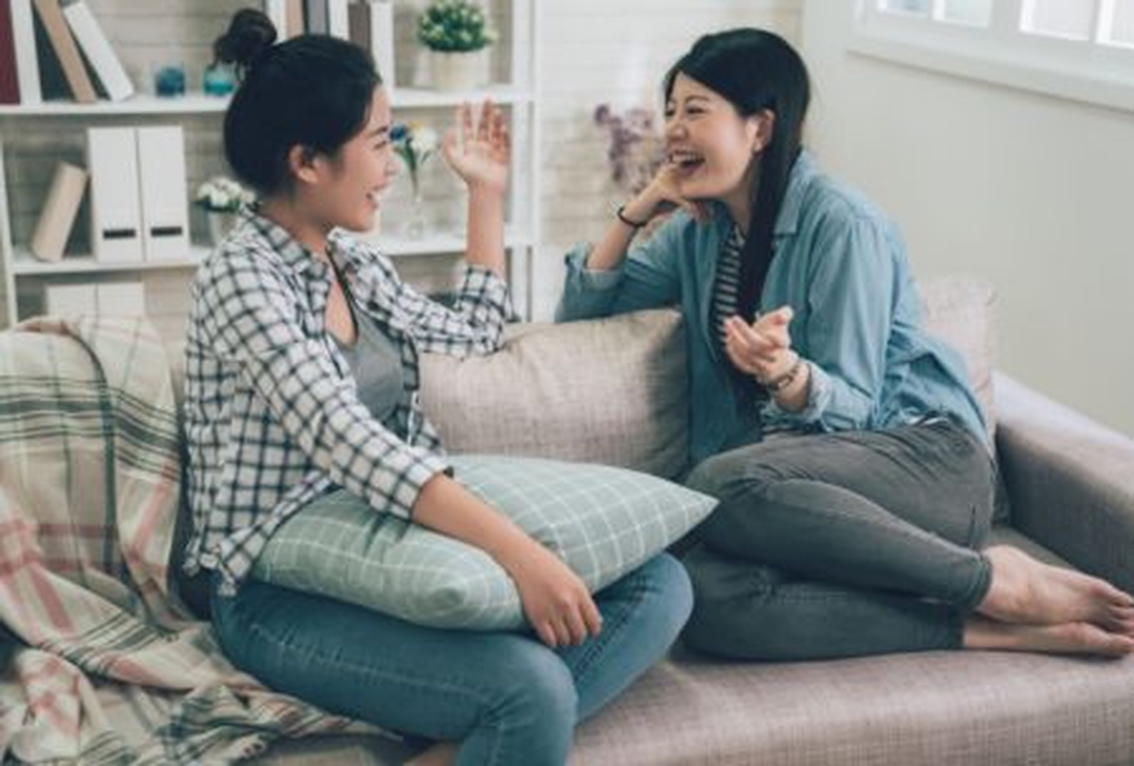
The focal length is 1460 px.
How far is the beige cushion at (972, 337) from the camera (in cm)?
225.2
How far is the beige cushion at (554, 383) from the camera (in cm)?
205.3
